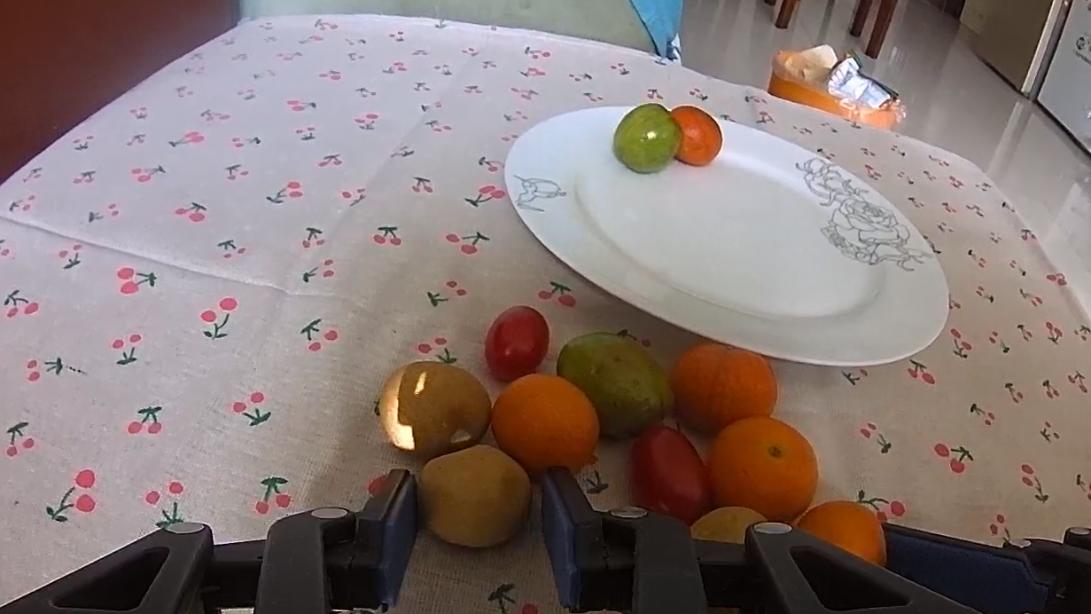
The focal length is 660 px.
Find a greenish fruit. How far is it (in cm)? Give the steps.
Pixel: (628, 390)
Edges: (583, 336), (650, 425)
Size in pixels = √((650 − 583)² + (425 − 336)²) = 111 px
Real size ≈ 3.3 cm
Depth = focal length × real size / size in pixels = 660 × 3.3 / 111 = 19.6 cm
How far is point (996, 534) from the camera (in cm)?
17.1
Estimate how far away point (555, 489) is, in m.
0.128
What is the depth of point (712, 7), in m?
1.988
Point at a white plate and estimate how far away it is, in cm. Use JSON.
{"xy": [767, 250], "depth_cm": 26.9}
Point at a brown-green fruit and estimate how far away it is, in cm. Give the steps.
Pixel: (437, 406)
Edges: (381, 422), (486, 391)
Size in pixels = √((486 − 381)² + (422 − 391)²) = 109 px
Real size ≈ 2.9 cm
Depth = focal length × real size / size in pixels = 660 × 2.9 / 109 = 17.6 cm
